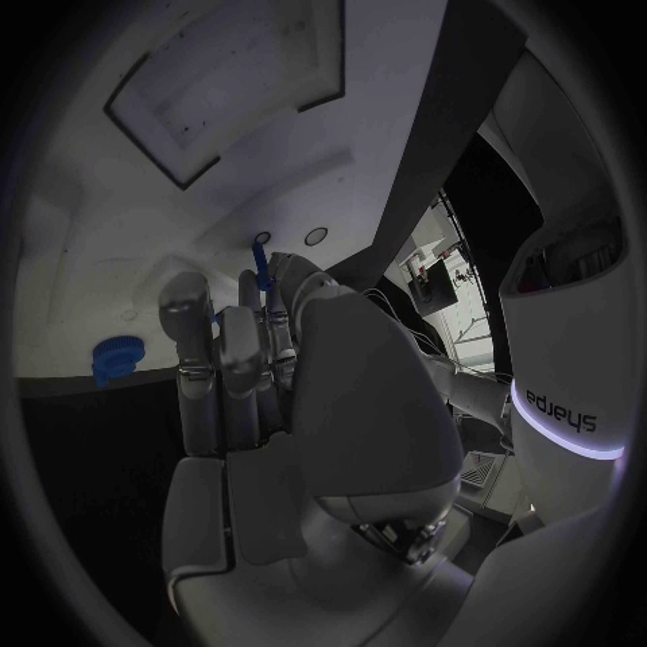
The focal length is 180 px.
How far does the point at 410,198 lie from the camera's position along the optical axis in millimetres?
184

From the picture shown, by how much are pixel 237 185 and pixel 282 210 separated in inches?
1.32

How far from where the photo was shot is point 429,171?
0.147 m

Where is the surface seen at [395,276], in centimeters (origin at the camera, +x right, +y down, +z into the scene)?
(69.5, -32.1, 155.9)

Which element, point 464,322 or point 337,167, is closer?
point 337,167

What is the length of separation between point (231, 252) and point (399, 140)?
138 mm

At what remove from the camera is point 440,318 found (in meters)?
3.329

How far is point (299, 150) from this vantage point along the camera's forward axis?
0.259 ft

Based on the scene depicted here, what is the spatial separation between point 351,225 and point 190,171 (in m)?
0.154

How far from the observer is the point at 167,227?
0.074m

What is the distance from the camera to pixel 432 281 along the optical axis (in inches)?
61.52

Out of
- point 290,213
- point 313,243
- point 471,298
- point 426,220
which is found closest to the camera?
point 290,213

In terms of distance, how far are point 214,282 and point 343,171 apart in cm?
12.1

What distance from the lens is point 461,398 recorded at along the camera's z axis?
0.395 meters

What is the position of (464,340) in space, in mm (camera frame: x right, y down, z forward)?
(3058, 333, 3110)

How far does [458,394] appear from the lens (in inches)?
15.93

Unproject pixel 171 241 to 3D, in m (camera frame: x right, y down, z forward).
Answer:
(-0.088, -0.038, 0.083)

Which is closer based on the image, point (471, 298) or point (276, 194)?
point (276, 194)

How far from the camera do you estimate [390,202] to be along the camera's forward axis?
0.173 m

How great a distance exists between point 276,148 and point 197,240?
0.217ft

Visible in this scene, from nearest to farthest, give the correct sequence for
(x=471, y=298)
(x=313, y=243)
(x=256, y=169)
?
(x=256, y=169) → (x=313, y=243) → (x=471, y=298)

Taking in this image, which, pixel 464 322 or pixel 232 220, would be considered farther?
pixel 464 322

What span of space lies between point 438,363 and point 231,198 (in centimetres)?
58.6
